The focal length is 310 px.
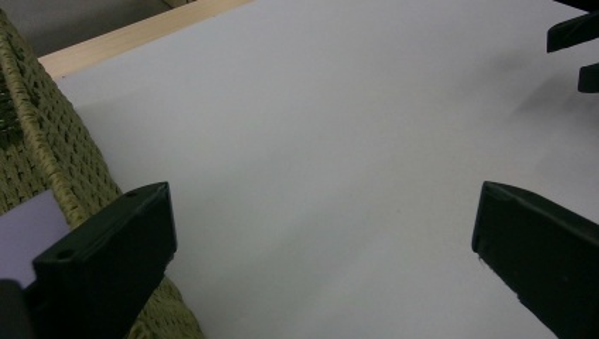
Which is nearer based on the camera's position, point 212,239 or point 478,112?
point 212,239

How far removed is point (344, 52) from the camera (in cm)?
37.7

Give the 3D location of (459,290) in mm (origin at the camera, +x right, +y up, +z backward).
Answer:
(114, -85, -215)

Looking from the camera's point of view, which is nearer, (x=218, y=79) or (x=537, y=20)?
(x=218, y=79)

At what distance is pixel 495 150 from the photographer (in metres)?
0.290

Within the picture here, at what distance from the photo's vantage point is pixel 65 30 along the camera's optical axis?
5.334 feet

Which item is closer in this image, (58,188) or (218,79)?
(58,188)

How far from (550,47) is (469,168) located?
0.464 feet

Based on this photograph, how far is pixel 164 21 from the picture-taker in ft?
1.494

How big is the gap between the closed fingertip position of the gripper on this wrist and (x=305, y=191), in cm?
14.8

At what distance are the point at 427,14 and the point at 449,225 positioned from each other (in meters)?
0.330

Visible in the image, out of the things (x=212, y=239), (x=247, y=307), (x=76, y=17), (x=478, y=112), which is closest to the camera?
(x=247, y=307)

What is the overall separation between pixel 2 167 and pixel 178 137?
0.149 metres

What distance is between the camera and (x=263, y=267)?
0.732 feet

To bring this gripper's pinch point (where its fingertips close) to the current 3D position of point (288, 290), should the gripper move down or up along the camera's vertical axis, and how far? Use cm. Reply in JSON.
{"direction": "down", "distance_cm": 7.7}

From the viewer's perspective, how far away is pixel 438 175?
272 mm

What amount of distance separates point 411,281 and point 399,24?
0.347 m

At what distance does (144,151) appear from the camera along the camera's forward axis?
284 mm

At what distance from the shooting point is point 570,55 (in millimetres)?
381

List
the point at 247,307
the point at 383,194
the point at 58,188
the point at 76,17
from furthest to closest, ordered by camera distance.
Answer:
the point at 76,17 → the point at 383,194 → the point at 247,307 → the point at 58,188

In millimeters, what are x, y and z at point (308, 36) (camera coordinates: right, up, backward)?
(13, 175, -398)

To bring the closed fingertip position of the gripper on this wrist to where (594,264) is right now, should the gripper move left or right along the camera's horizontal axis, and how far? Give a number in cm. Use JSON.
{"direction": "right", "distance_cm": 4.7}

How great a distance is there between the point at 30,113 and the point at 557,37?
1.307 feet

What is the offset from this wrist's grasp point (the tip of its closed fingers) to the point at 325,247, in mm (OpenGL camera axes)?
(11, -52, -119)

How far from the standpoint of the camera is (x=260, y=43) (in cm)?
38.8

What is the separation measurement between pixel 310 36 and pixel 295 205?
25.1 centimetres

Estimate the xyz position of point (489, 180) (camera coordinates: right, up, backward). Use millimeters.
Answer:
(169, -9, -270)
